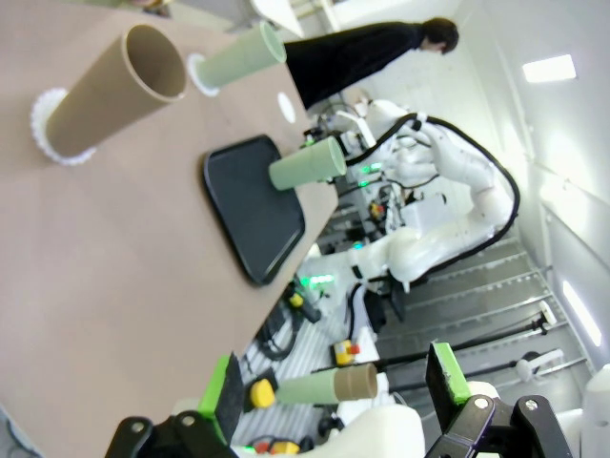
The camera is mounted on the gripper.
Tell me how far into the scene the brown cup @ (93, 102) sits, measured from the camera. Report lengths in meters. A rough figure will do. The camera is 0.26m from the brown cup @ (93, 102).
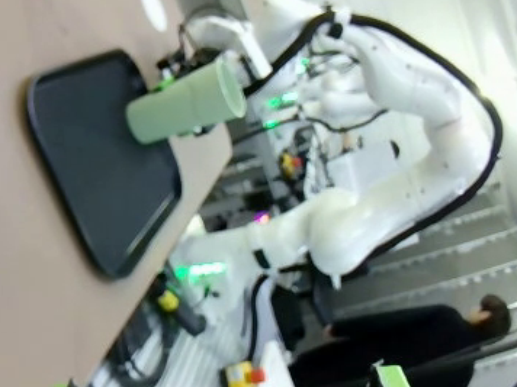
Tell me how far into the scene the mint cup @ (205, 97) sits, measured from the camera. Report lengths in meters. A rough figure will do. The camera is 0.75m from the mint cup @ (205, 97).
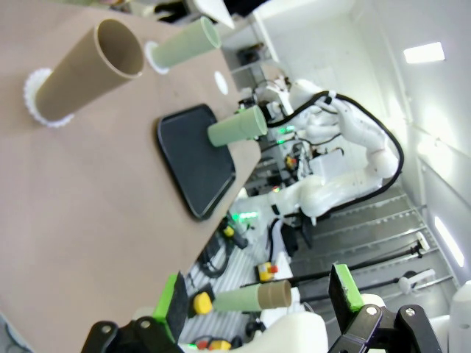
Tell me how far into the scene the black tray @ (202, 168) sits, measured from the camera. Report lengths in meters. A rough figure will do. The camera is 0.70m from the black tray @ (202, 168).
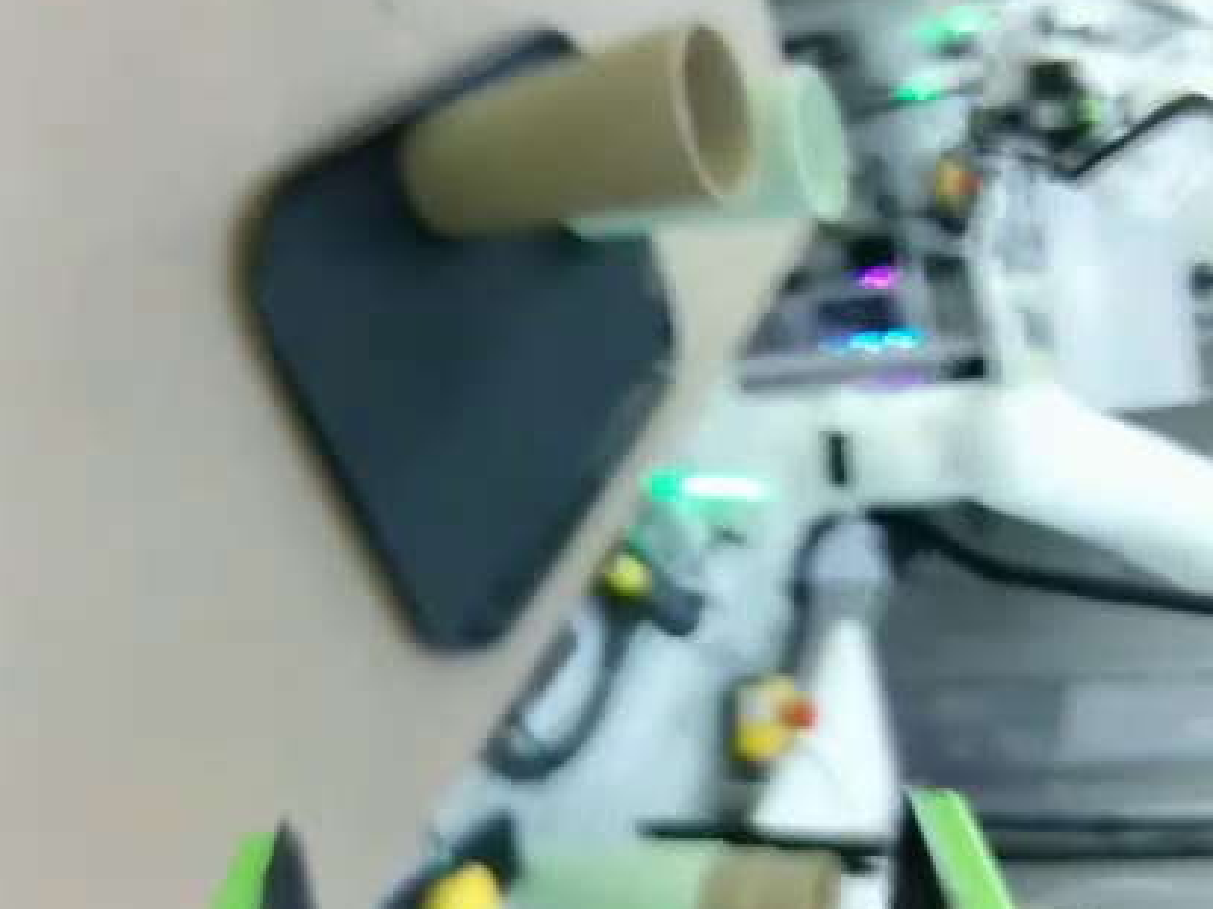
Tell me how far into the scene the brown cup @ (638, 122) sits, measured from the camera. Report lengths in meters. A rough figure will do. The camera is 0.44m from the brown cup @ (638, 122).
